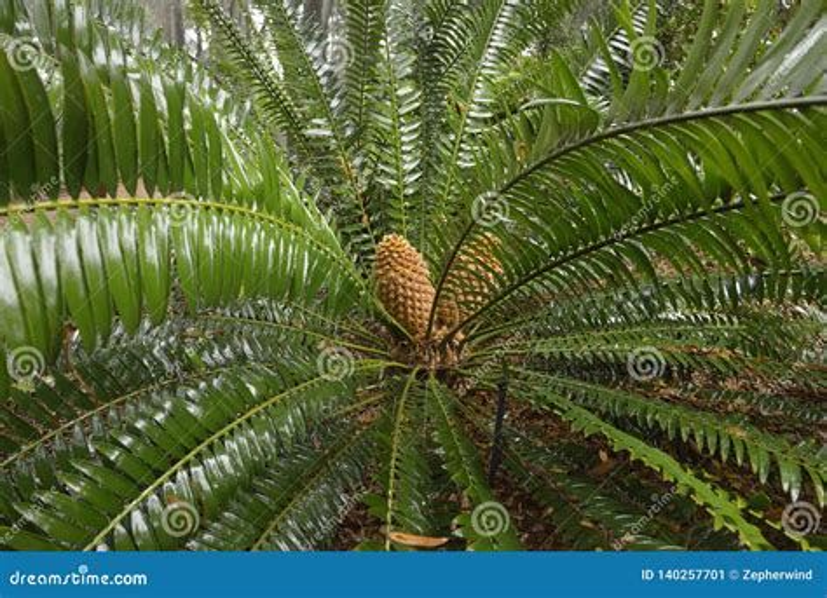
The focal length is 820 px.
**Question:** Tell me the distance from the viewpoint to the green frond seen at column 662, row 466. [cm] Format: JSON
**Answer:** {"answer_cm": 215}

